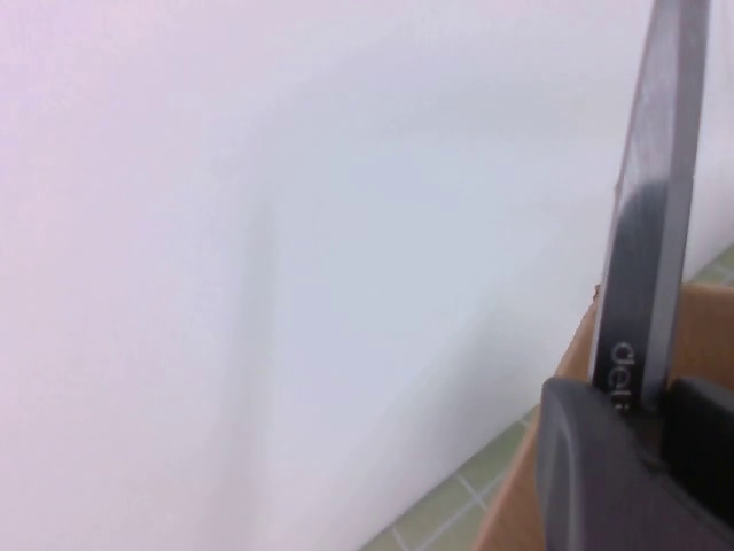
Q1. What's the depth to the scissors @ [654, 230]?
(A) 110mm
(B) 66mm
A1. A

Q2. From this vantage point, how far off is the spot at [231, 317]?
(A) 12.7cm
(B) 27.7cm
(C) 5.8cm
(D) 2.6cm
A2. B

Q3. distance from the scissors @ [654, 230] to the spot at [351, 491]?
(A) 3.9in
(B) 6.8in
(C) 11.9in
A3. C

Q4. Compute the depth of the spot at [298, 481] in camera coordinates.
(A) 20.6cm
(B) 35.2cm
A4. B

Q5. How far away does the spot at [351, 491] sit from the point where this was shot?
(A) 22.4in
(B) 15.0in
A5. B

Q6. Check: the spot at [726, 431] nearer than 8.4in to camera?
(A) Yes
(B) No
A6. A

